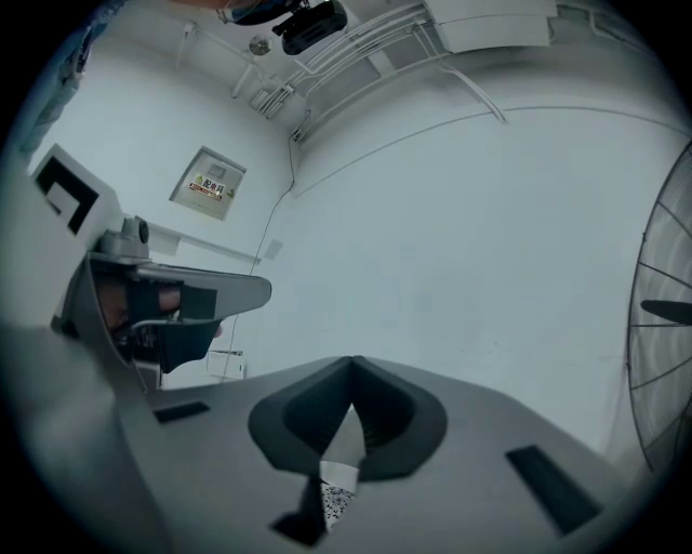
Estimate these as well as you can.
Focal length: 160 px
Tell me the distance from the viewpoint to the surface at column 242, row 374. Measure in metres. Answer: Roughly 1.039 metres
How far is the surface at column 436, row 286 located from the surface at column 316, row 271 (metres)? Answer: Roughly 0.689 metres
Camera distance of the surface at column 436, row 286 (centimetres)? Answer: Roughly 57.1 centimetres
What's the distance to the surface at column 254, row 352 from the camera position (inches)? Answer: Roughly 47.0 inches
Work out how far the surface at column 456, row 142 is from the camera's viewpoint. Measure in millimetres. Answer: Roughly 617 millimetres
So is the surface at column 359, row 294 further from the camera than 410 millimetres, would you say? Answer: Yes
